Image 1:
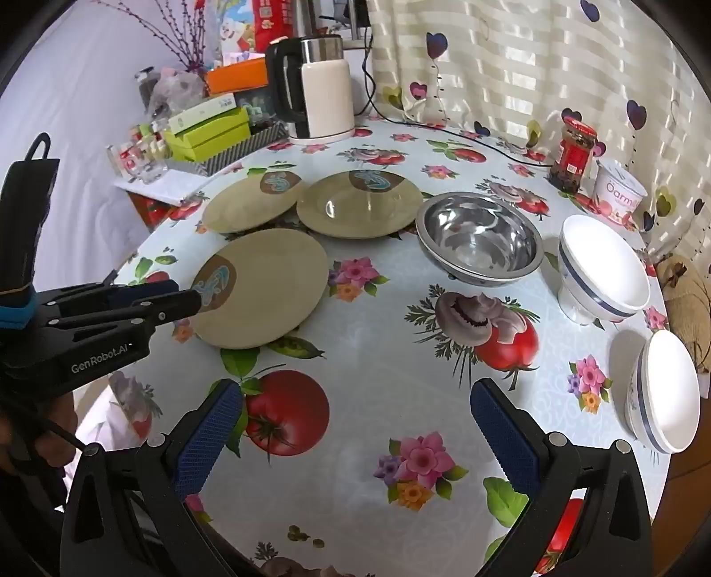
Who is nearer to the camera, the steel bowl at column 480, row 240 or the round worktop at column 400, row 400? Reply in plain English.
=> That would be the round worktop.
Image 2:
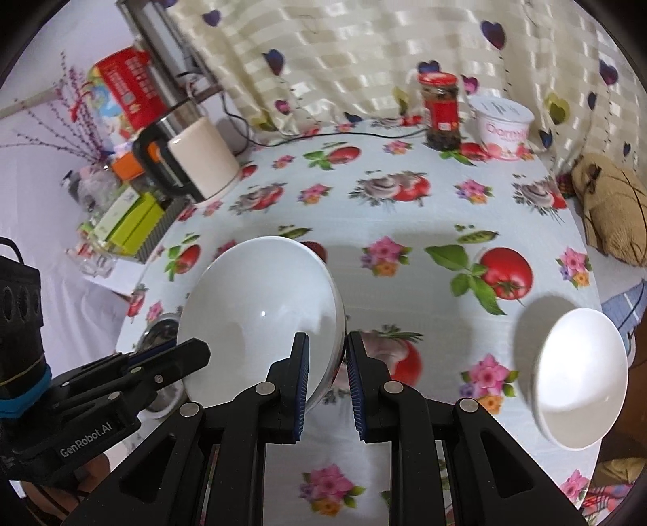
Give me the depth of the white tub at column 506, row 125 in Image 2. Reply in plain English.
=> 0.248 m, roughly.
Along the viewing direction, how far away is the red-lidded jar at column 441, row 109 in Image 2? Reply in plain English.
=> 0.292 m or so.
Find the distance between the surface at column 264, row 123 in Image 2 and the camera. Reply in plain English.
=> I'd say 0.518 m.
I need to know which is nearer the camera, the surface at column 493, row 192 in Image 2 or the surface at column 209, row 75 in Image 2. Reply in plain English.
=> The surface at column 493, row 192 in Image 2, by the look of it.
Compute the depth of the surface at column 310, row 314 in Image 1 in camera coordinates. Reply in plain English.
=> Roughly 0.236 m from the viewpoint.
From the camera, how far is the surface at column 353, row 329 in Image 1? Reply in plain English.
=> About 0.224 m from the camera.
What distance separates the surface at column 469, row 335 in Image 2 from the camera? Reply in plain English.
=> It's about 0.199 m away.
